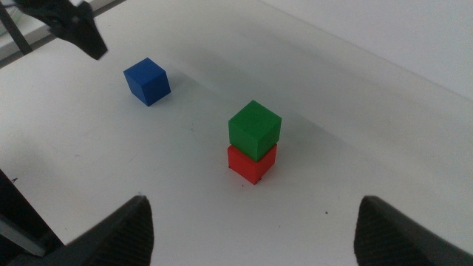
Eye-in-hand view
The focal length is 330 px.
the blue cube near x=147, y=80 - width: 0.069 m
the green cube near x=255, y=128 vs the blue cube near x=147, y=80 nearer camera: The green cube
